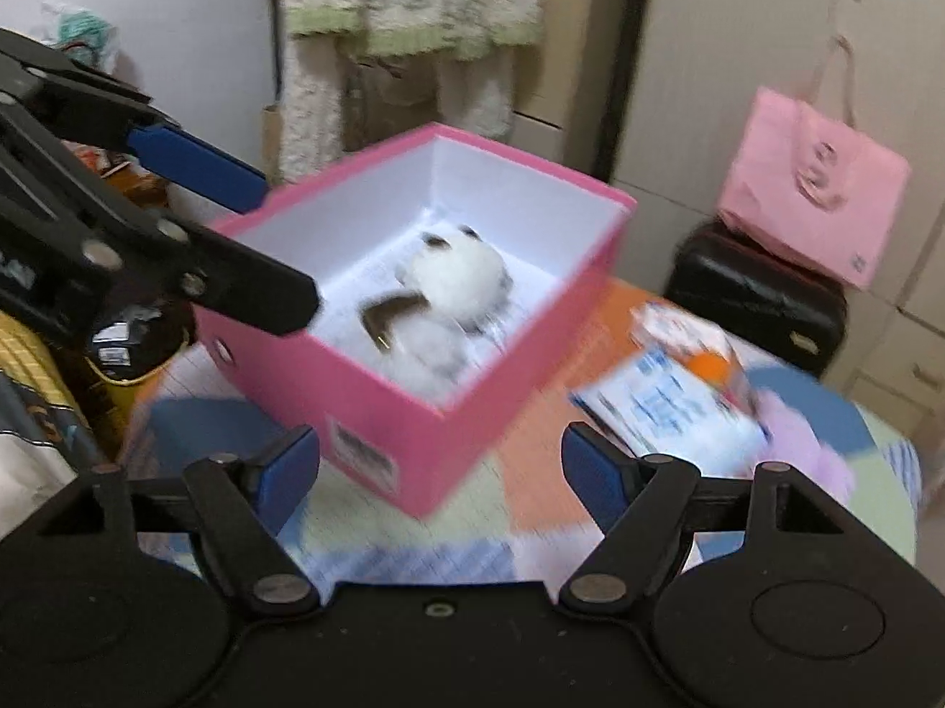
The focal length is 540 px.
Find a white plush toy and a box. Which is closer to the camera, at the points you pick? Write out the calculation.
White plush toy: pixel (459, 272), depth ~ 39.5 cm
Box: pixel (554, 223), depth ~ 47.5 cm
Compare the depths: 39.5 < 47.5
Answer: white plush toy
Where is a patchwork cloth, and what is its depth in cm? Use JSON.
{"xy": [515, 522], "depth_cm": 31.2}
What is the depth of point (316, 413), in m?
0.30
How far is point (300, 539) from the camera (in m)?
0.29
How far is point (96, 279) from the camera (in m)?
0.08
